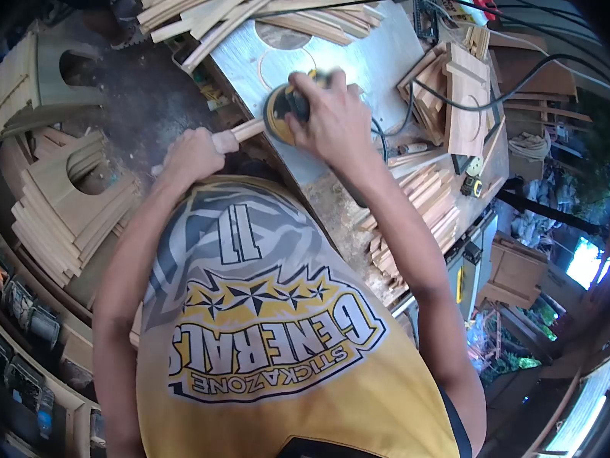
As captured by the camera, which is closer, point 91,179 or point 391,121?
point 391,121

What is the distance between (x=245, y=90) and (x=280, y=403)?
441 mm

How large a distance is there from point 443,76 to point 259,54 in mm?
385

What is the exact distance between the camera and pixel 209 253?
296 mm

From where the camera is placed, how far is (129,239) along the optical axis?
24.4cm

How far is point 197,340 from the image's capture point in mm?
181

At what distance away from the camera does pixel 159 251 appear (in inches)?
13.54

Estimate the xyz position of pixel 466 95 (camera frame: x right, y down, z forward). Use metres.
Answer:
(0.353, -0.296, 0.361)

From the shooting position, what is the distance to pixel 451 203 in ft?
1.903

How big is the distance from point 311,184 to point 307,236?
6.71 inches

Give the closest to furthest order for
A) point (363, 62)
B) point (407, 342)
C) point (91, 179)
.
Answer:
point (407, 342)
point (363, 62)
point (91, 179)

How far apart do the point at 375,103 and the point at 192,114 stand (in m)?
0.936

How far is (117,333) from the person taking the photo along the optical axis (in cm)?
20.1

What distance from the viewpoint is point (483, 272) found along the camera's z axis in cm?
104.6

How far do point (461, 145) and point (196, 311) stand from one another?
1.906ft

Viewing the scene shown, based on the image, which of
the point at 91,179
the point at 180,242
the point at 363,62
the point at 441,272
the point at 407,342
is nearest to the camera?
the point at 407,342

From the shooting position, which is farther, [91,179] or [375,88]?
[91,179]

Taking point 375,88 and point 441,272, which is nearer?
point 441,272

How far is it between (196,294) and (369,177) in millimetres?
238

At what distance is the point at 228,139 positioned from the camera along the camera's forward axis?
0.356 metres

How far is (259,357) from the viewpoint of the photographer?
0.181m

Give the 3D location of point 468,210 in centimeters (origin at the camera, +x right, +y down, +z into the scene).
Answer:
(63.8, -8.0, 75.8)

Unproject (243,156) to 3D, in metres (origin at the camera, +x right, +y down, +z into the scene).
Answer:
(-0.286, -0.341, 1.044)
